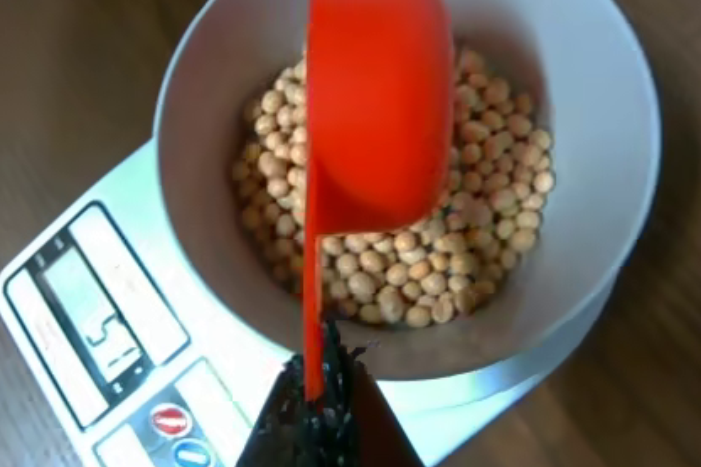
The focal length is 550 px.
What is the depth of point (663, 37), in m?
0.210
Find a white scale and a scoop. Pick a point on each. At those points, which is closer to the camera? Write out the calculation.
White scale: at (154, 368), depth ~ 19.4 cm
Scoop: at (378, 56), depth ~ 10.6 cm
Comparison: 10.6 < 19.4
Closer: scoop
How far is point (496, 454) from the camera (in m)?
0.188
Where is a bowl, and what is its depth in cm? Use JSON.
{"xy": [536, 16], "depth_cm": 14.2}
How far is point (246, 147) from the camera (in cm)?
17.3
